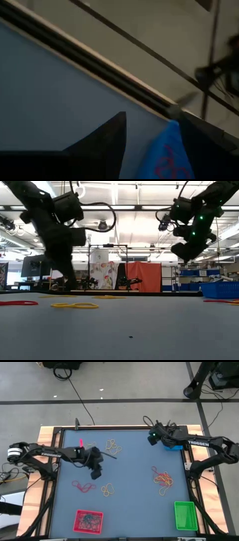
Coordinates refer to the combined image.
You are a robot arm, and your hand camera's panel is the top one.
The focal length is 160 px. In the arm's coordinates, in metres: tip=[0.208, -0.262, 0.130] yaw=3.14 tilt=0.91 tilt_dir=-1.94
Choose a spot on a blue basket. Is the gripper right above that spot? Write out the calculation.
Blue basket: pixel (167, 153)
Going straight down, the gripper lands at: (103, 145)
Error right in the image ≈ 0.103 m
Error up in the image ≈ -0.006 m
Image right, in the arm's axes = (cos(yaw), sin(yaw)) = (cos(3.14), sin(3.14)) = (-1.000, 0.002)
Image up, in the arm's axes = (-sin(yaw), cos(yaw)) = (-0.002, -1.000)
Move = error right × image right + error up × image up = 0.103 × (-1.000, 0.002) + (-0.006) × (-0.002, -1.000) = (-0.103, 0.006) m
New position = tip + move = (0.208, -0.262) + (-0.103, 0.006) = (0.105, -0.256) m
Distance to move = √((-0.103)² + 0.006²) = 0.103 m
Lined up (within 0.02 m)? 0.103 ≥ 0.02, so no
